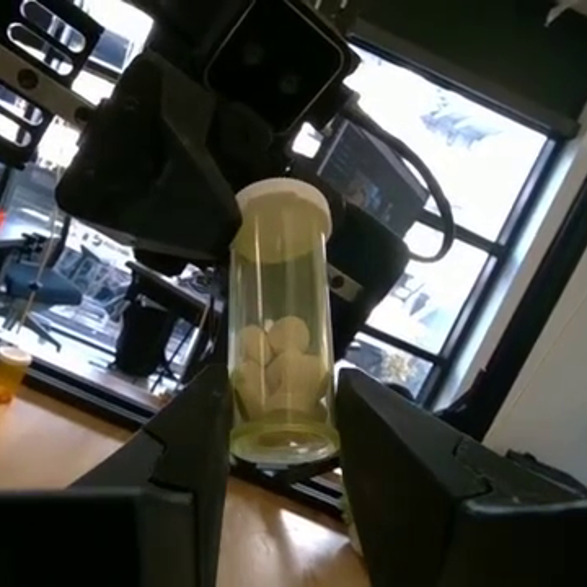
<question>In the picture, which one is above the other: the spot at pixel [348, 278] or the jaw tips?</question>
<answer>In the picture, the spot at pixel [348, 278] is above the jaw tips.</answer>
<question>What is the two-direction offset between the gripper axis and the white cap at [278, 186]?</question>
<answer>It's 0.2 cm right and 3.7 cm up in the gripper's frame.</answer>
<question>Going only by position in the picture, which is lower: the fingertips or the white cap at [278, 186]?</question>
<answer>The fingertips are lower in the picture.</answer>
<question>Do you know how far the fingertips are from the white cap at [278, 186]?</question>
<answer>5.2 cm away.</answer>
